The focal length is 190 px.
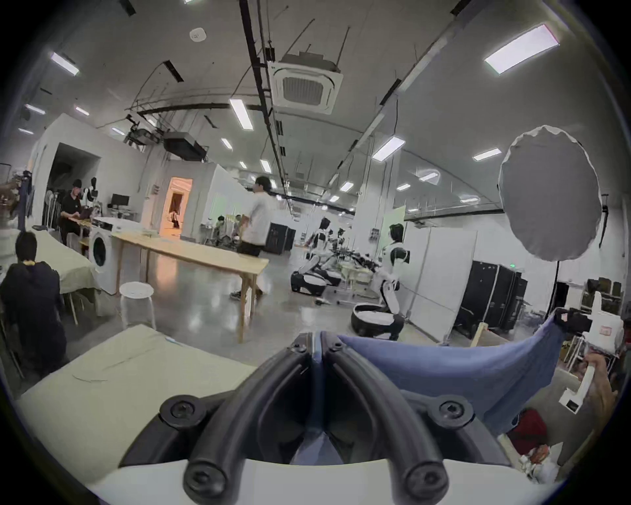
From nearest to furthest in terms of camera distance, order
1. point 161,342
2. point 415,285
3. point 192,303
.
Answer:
1. point 161,342
2. point 192,303
3. point 415,285

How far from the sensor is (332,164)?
8187 millimetres

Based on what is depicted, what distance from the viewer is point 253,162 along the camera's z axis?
7501mm

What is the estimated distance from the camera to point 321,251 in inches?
138.42

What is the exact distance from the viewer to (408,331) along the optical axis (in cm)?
260.2

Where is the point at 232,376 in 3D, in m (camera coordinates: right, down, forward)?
(-0.354, 0.525, 0.629)

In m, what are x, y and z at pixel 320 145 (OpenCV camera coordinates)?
(0.217, -4.466, 6.969)

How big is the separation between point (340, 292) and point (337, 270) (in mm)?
1086

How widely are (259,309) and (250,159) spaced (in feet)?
24.175

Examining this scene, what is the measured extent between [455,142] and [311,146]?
5.618 m

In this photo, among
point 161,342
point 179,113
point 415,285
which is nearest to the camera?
point 161,342

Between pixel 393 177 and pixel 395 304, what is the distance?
15.814ft

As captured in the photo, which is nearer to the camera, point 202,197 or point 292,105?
point 292,105

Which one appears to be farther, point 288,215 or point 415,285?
point 288,215

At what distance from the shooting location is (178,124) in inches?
185.35

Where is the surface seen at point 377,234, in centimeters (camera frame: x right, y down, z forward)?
(194.3, -57.6, 562.6)

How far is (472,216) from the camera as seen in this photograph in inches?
231.10

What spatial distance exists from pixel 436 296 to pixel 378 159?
339.2cm

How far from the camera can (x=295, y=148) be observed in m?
7.571

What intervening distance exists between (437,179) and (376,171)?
11.327ft

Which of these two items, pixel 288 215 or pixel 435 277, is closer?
pixel 435 277

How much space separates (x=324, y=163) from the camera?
8.220 meters

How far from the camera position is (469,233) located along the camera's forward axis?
2.090 m
